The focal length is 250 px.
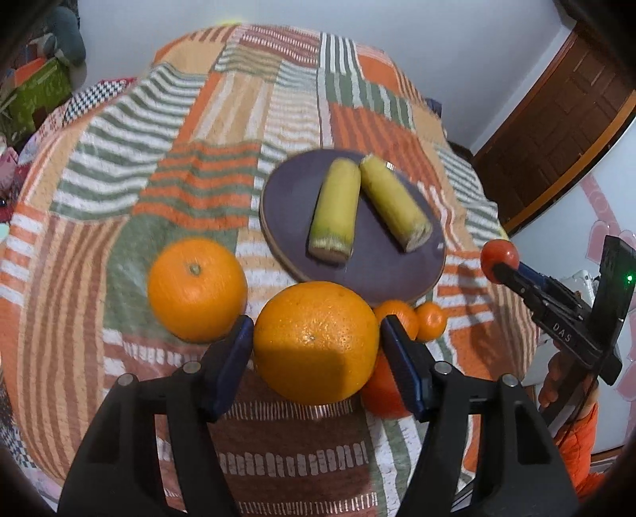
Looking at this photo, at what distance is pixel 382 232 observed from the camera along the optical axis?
0.795 feet

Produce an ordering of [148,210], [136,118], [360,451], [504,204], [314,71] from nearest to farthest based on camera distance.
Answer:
[360,451], [148,210], [136,118], [314,71], [504,204]

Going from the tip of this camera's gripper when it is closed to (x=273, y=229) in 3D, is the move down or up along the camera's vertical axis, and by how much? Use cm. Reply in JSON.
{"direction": "up", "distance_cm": 5.7}

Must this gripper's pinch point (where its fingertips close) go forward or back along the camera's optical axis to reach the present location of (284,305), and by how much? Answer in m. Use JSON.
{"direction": "back", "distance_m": 0.023}

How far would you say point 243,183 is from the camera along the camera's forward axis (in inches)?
8.64

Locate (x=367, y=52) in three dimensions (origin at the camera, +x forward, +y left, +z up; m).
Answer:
(0.500, -0.136, 0.573)

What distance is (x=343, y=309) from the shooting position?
0.356 ft

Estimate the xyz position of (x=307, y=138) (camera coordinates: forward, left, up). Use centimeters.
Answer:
(28.5, 1.4, 15.0)

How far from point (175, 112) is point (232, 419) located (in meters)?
0.35

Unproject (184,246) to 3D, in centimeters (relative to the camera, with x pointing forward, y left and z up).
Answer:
(13.3, 8.2, 0.6)

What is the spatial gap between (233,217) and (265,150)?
9.3cm

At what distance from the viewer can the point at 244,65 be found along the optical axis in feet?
1.03

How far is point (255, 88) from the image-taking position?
0.30 m

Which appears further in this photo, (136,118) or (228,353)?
(136,118)

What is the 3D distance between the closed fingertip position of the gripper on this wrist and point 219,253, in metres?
0.07

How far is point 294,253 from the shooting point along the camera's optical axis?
0.631ft

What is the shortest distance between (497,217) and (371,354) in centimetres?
42.5

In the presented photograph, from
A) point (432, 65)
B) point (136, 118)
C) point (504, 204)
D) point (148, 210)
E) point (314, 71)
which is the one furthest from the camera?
point (504, 204)

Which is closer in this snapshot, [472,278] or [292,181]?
[292,181]

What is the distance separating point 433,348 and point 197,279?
0.629ft

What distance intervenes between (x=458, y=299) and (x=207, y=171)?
300mm

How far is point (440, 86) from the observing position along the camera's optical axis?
1222mm

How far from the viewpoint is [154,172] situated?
0.20 meters

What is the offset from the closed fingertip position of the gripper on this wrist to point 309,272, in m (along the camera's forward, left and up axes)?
(0.055, 0.007, 0.023)

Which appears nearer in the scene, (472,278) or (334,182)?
(334,182)

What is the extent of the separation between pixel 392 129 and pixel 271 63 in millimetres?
259

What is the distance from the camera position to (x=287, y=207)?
0.21 meters
